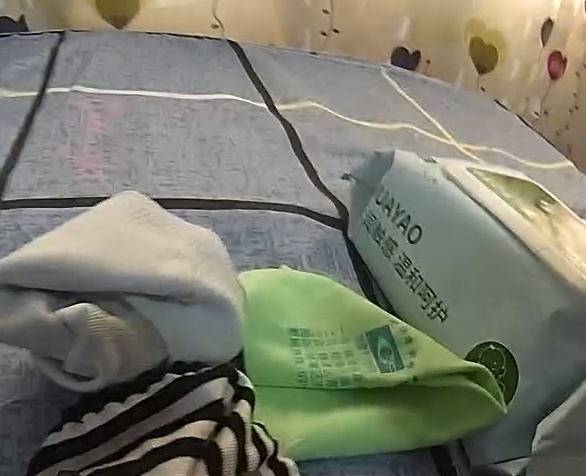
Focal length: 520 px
> Quick one: pixel (23,465) nearer the lens than pixel (460,402)?
yes
> how far away is pixel (194,173) from pixel (460,402)
No need to be exact.
approximately 7 inches
> How far does the camera sit from pixel (186,418)? No need to be exact.
approximately 5 inches
> Distance between pixel (186,418) and pixel (318,83) please
No need to be exact.
approximately 15 inches
> Say how far pixel (490,386) is from pixel (432,61). No need to be exact.
approximately 23 inches
